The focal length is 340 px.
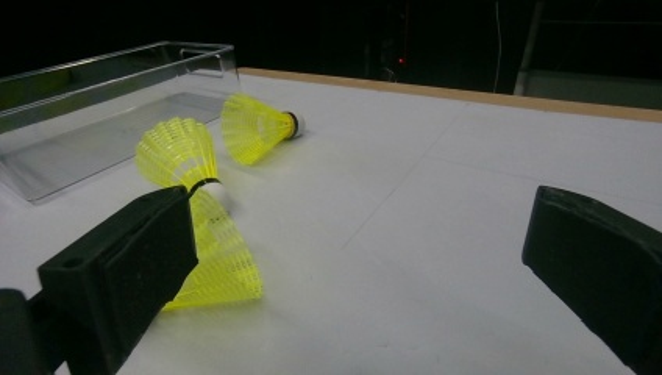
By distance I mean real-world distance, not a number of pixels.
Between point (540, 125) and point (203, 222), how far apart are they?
32.7 centimetres

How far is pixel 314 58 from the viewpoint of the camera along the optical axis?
1.368 m

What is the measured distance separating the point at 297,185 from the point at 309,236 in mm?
63

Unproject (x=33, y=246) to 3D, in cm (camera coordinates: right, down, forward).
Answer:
(-20.8, 4.1, 23.6)

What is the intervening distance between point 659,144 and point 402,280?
279mm

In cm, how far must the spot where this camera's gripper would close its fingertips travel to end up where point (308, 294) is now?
9.1

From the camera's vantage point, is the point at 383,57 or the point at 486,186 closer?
the point at 486,186

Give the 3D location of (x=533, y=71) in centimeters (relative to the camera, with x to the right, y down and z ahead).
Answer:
(70.3, -40.2, 116.9)

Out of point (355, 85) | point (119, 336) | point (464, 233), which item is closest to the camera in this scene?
point (119, 336)

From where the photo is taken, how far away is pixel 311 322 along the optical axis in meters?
0.170

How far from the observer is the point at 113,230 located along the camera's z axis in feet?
0.217

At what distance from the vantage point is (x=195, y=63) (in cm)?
35.4

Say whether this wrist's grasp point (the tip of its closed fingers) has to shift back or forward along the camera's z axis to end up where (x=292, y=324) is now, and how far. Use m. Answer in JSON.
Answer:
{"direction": "forward", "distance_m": 0.058}

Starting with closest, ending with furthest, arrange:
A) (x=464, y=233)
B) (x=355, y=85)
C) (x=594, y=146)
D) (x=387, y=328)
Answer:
(x=387, y=328) → (x=464, y=233) → (x=594, y=146) → (x=355, y=85)

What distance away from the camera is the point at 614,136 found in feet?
1.002

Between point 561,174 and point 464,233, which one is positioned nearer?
point 464,233

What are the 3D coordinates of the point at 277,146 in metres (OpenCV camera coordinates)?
(-0.053, -0.041, 0.336)

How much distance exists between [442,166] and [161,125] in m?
0.224

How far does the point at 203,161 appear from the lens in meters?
0.249

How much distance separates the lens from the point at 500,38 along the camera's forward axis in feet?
3.754

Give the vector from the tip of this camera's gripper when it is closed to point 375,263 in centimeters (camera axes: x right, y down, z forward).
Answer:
(1.8, 3.8, 8.8)

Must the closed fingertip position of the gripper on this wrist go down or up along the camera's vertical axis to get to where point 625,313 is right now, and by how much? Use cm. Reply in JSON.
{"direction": "down", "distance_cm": 1.7}

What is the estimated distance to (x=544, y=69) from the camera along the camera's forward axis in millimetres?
1153

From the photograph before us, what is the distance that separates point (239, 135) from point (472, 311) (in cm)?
23.5

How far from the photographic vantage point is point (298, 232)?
228mm

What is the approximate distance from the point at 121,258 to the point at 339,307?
5.26 inches
